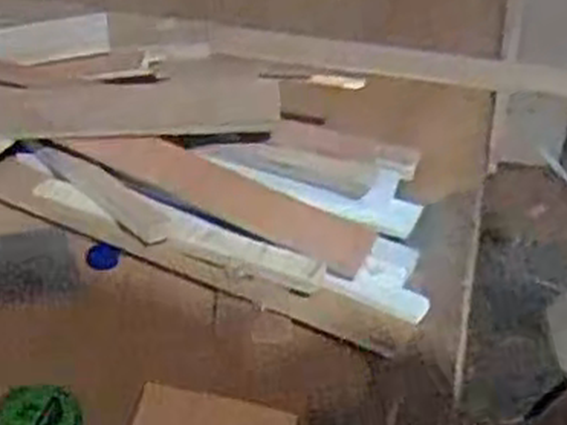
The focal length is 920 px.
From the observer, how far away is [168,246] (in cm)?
85.0

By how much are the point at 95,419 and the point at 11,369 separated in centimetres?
14.9

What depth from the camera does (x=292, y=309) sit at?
811 mm

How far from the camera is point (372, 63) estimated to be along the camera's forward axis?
1220 mm

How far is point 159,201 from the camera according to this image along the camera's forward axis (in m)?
0.918

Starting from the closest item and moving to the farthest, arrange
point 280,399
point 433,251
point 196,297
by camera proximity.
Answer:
1. point 280,399
2. point 196,297
3. point 433,251

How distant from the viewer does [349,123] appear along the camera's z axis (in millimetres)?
1168

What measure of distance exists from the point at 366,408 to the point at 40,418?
25.3cm

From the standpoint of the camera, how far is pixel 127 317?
797mm

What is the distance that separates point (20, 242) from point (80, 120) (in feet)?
0.493

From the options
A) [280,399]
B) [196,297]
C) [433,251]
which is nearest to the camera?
[280,399]

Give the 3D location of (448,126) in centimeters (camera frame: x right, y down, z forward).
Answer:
(20.7, -11.1, 126.4)

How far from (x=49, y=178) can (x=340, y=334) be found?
1.123 feet

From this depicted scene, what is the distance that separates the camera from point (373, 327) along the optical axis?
0.817 meters

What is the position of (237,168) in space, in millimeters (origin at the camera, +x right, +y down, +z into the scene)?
(-47, -43, 915)

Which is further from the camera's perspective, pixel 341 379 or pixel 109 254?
pixel 109 254

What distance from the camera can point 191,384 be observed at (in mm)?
726

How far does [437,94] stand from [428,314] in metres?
0.450

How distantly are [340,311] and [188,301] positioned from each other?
0.132 metres

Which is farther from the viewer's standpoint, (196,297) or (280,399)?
(196,297)

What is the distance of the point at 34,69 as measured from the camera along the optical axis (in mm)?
974

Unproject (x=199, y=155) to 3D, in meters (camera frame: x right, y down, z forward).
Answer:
(-0.084, -0.057, 0.916)

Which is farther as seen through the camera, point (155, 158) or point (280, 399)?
point (155, 158)
